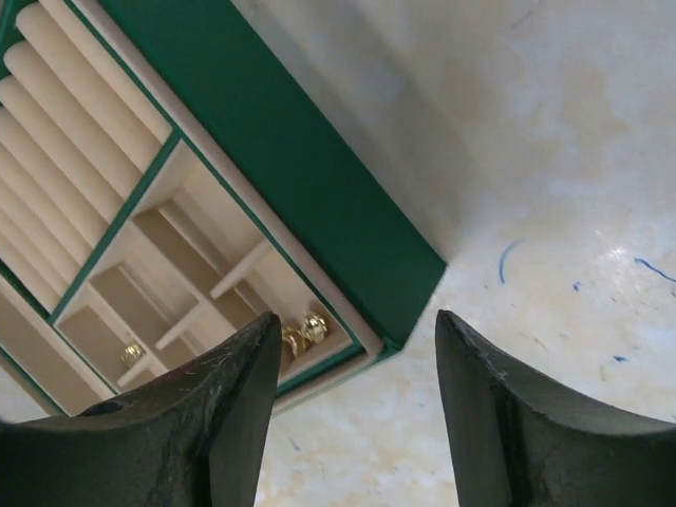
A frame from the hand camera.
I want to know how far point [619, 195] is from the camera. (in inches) Point [619, 195] sits about 5.7 in away.
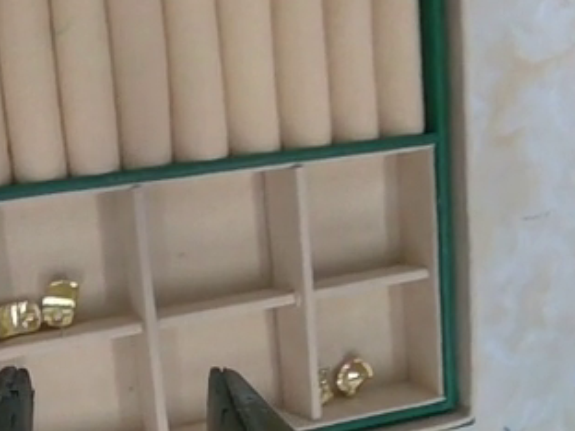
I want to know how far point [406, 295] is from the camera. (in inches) Point [406, 295] sits about 10.6 in away.
